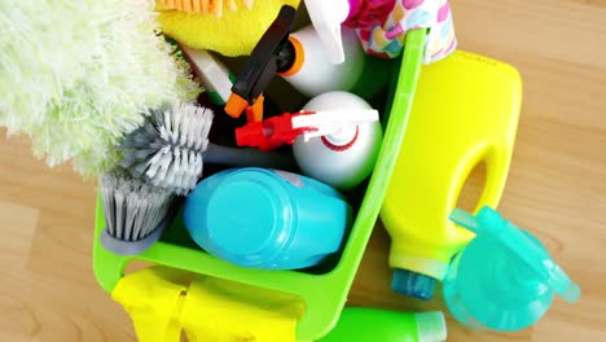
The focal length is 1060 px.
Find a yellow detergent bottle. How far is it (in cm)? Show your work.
Pixel: (446, 162)
Endpoints: (402, 292), (484, 58)
Apparent span = √((484 − 402)² + (292 − 58)²) = 248 px
Real span ≈ 28.3 cm
Depth = focal length × real span ÷ apparent span = 1060 × 28.3 ÷ 248 = 121.0 cm
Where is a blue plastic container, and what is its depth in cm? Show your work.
Pixel: (267, 218)
Endpoints: (184, 211), (350, 224)
Apparent span = √((350 − 184)² + (224 − 211)²) = 167 px
Real span ≈ 14.6 cm
Depth = focal length × real span ÷ apparent span = 1060 × 14.6 ÷ 167 = 92.7 cm
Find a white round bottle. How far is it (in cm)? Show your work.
Pixel: (341, 144)
Endpoints: (332, 184), (350, 93)
Apparent span = √((350 − 332)² + (184 − 93)²) = 93 px
Real span ≈ 8.9 cm
Depth = focal length × real span ÷ apparent span = 1060 × 8.9 ÷ 93 = 101.4 cm
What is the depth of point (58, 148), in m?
0.88
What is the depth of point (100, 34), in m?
0.84
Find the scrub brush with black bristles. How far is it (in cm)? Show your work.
Pixel: (184, 149)
Endpoints: (121, 144), (293, 161)
Apparent span = √((293 − 121)² + (161 − 144)²) = 173 px
Real span ≈ 15.2 cm
Depth = focal length × real span ÷ apparent span = 1060 × 15.2 ÷ 173 = 93.1 cm
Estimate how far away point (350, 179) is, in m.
1.04
